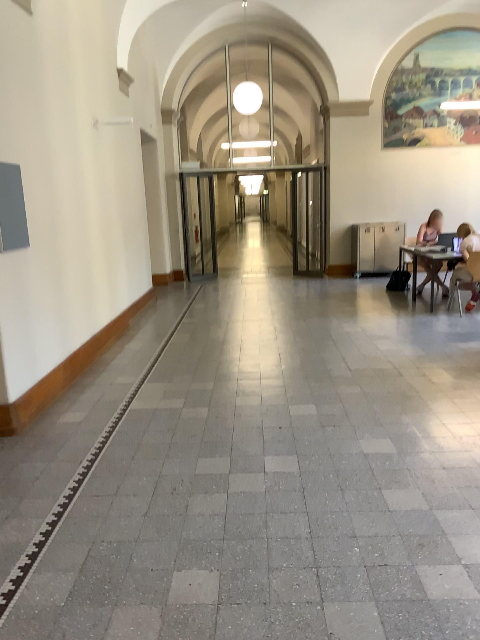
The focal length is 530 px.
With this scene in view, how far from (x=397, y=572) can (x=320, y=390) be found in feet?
7.14

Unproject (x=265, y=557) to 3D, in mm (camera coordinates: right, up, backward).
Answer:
(113, -1058, -2299)

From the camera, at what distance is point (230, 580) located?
2.18 meters

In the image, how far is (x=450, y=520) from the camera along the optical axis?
251 centimetres

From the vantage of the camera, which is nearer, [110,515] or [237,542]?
[237,542]

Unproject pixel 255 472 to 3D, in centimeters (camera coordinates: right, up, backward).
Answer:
(9, -92, -305)

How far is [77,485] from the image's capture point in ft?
9.74

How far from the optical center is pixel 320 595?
2078mm

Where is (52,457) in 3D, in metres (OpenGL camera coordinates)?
(-1.16, -0.90, -3.32)

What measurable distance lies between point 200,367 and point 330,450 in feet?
6.39

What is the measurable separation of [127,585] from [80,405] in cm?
220

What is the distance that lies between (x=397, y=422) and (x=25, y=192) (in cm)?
312

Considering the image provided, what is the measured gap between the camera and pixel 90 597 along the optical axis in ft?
6.94

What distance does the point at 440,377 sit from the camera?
4.42m

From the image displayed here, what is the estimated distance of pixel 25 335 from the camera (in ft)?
12.8

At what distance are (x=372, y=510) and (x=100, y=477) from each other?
152 cm

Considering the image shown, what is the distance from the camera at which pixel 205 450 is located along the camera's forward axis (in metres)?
3.35

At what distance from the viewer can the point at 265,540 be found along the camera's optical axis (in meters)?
2.41

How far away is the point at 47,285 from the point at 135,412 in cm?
129
